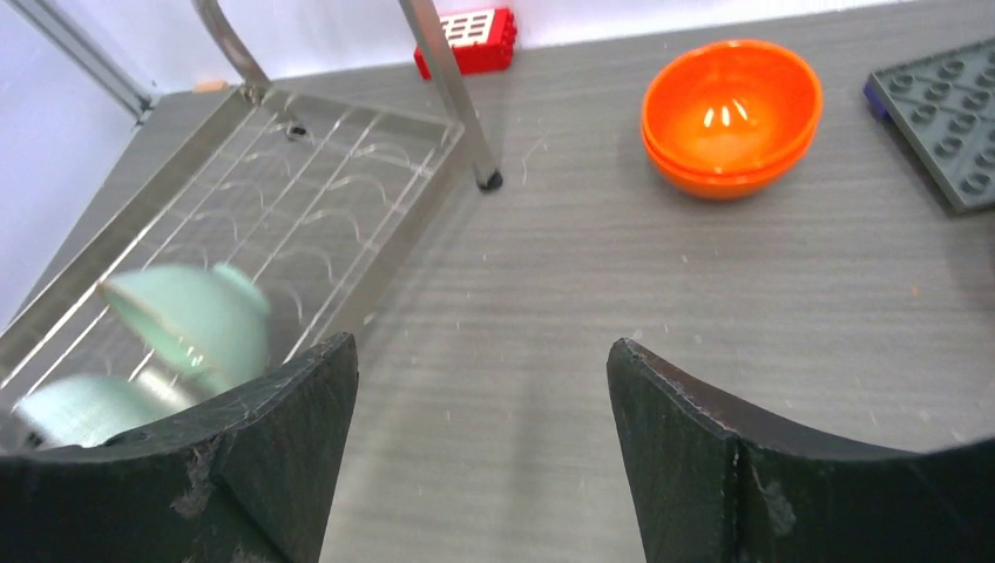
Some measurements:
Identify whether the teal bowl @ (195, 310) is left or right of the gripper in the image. Left.
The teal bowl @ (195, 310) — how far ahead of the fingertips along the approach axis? 102 mm.
